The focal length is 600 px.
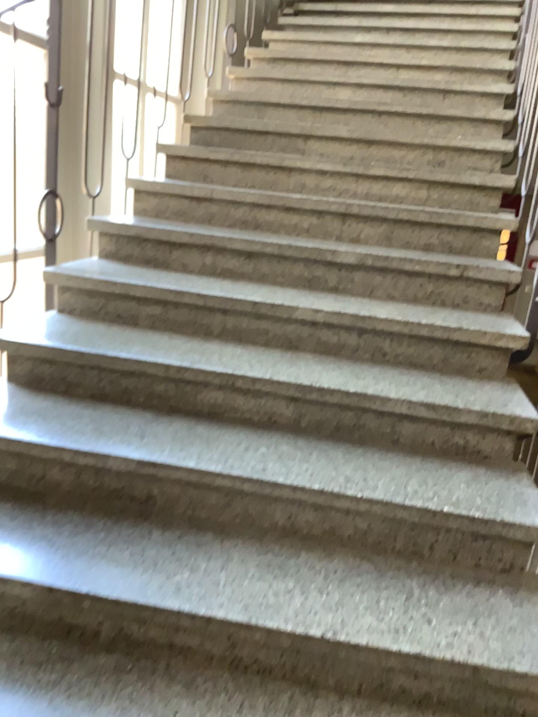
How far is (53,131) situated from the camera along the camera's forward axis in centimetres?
208

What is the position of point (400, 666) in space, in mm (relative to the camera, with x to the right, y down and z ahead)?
(263, 626, 1196)

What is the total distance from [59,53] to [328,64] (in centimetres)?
210

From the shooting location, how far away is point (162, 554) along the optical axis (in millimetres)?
1405

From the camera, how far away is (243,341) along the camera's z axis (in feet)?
6.65

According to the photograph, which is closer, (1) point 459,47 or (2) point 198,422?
(2) point 198,422

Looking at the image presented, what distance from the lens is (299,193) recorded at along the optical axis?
266 cm

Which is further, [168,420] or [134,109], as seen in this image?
[134,109]

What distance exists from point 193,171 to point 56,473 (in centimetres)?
181

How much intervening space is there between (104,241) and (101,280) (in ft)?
1.15

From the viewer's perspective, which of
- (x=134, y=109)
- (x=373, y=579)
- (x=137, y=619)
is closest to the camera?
(x=137, y=619)

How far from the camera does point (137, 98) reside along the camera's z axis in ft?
8.98

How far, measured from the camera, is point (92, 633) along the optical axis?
1306mm

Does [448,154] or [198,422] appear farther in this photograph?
[448,154]

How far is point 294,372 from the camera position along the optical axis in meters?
1.81

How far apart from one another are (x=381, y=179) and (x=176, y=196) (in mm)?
921

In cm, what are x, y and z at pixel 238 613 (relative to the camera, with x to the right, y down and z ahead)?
(-6, 54, 125)

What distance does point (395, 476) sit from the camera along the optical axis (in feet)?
5.15

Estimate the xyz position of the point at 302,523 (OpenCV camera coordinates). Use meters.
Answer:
(0.09, 0.43, 1.50)

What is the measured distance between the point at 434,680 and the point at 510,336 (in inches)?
43.2

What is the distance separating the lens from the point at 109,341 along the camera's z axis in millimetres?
2029

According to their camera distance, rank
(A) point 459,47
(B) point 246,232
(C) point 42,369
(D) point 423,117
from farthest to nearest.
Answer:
1. (A) point 459,47
2. (D) point 423,117
3. (B) point 246,232
4. (C) point 42,369

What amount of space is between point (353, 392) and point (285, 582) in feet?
1.87
